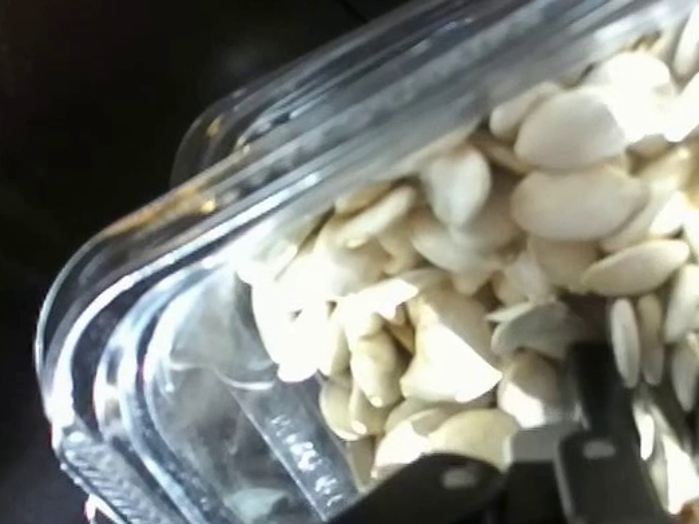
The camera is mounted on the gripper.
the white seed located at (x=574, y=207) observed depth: 6 inches
